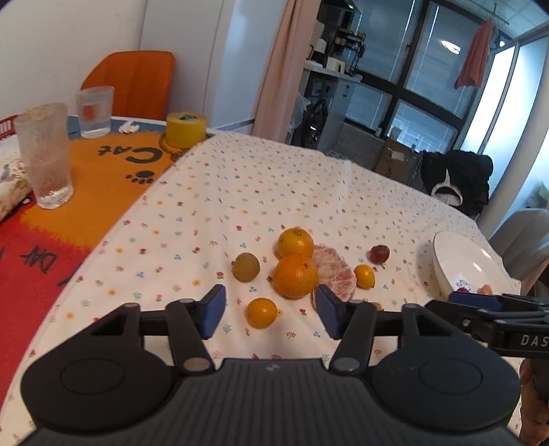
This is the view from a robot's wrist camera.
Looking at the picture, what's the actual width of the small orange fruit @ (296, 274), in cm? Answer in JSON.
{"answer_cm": 4.2}
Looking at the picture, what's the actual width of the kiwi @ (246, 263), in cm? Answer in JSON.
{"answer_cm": 2.7}
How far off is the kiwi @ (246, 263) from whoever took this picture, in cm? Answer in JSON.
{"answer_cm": 23.6}
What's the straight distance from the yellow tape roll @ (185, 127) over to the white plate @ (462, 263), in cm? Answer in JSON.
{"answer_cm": 54.1}
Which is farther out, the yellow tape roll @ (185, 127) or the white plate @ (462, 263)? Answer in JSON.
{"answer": "yellow tape roll"}
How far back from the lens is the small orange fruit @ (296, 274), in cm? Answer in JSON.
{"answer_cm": 22.7}
